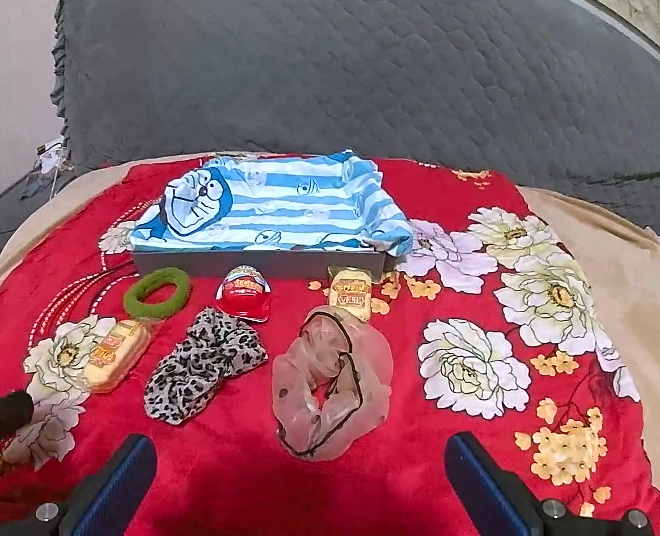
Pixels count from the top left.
**Question:** Can you tell me which is farther away, point x=385, y=427 or point x=311, y=147?
**Answer:** point x=311, y=147

**Question:** How far is point x=110, y=175 from where the picture was taken (millimetres)? No need to be exact. Leave out the unit.
**Answer:** 673

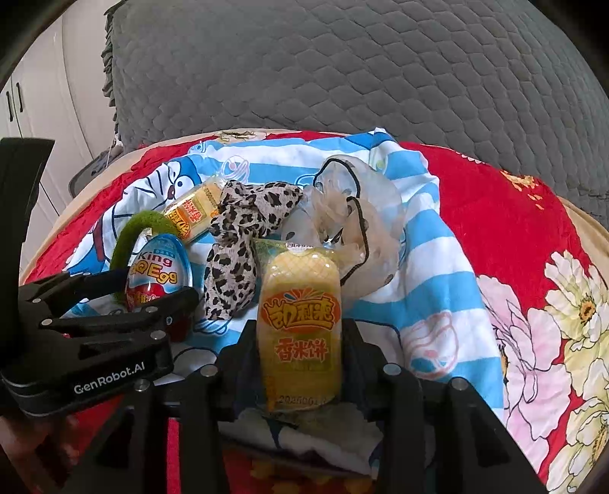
**Question:** Can you tell me which is farther away, point x=410, y=197 or point x=305, y=348?
**Answer:** point x=410, y=197

**Question:** How far is point x=333, y=209 from where the picture was taken (millimetres)? No need to be exact. Leave out the unit.
**Answer:** 151

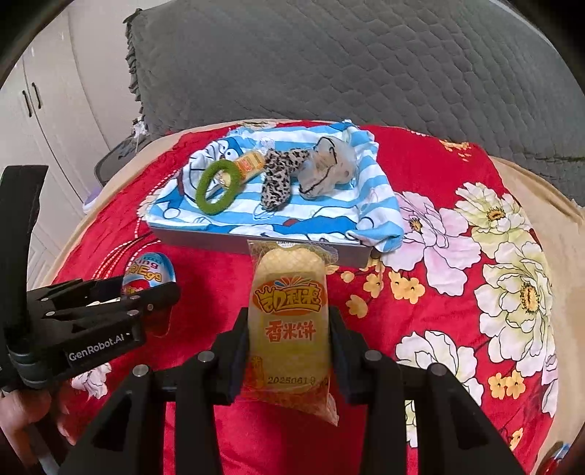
**Question:** Can you tell me which is farther away, point x=283, y=316 or point x=211, y=205?
**Answer:** point x=211, y=205

**Question:** How far is point x=332, y=231 from where the picture was taken (millimetres)? No need to be exact. Leave out the unit.
**Answer:** 257

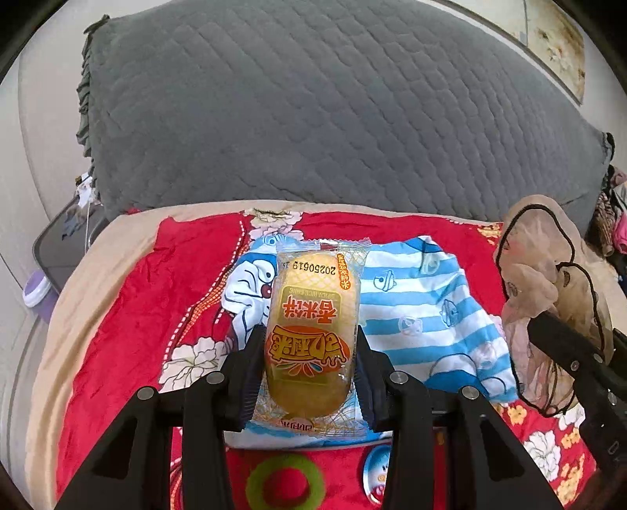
**Question:** Can you tell me which is farther away, point x=477, y=319 or point x=151, y=179?
**Answer:** point x=151, y=179

**Question:** How far is point x=334, y=149 from where the picture was taken (millimetres)? No need to be exact. Leave out the unit.
**Answer:** 470

